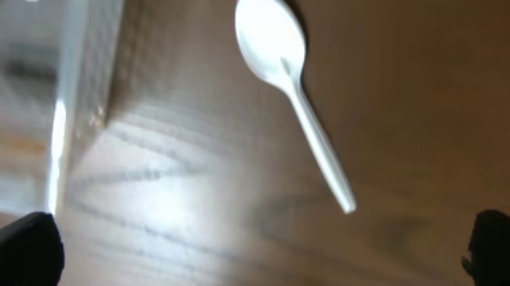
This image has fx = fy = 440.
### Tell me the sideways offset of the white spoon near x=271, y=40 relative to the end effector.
Right: 0.3 in

